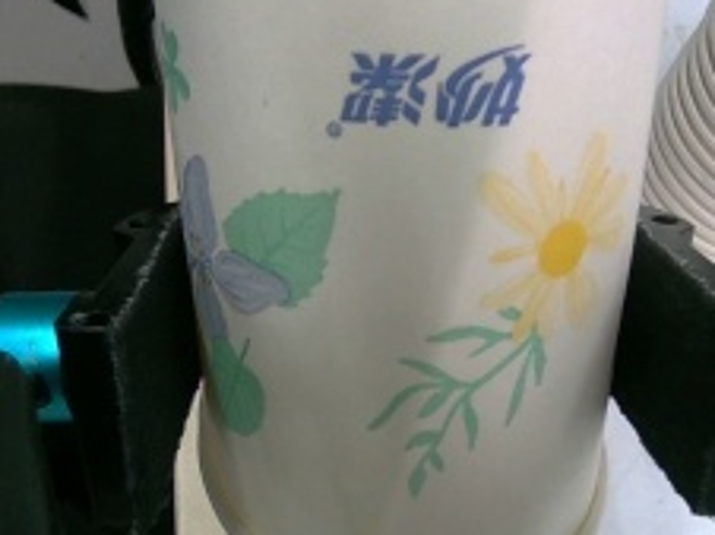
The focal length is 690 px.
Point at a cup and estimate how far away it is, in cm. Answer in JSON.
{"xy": [409, 52], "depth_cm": 6.3}
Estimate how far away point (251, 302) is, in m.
0.079
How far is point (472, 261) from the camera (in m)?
0.072
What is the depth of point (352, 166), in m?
0.068
